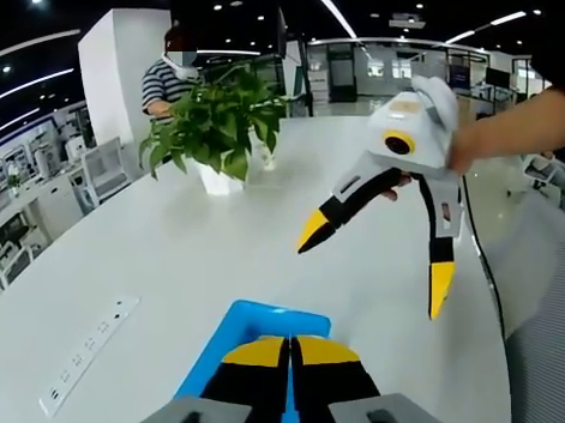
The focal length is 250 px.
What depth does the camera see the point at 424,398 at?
From the lens, the point at 424,398 is about 0.187 metres away.
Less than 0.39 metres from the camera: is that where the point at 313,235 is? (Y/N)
Y
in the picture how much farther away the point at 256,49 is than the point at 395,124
From the camera, the point at 256,49 is more distant than the point at 395,124 by 4.788 metres.
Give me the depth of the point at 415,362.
The distance between the camera and the point at 415,362 comes out to 0.231 metres.
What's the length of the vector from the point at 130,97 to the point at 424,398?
Measured point to point, the point at 130,97 and the point at 424,398 are 3.334 metres apart.
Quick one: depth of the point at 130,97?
Measured from the camera, the point at 130,97 is 2.387 metres away.
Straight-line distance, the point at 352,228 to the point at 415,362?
Measured in 3D, the distance from the point at 352,228 to the point at 415,362 is 0.297 metres.
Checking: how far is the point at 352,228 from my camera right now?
The point at 352,228 lies at roughly 0.489 metres from the camera.
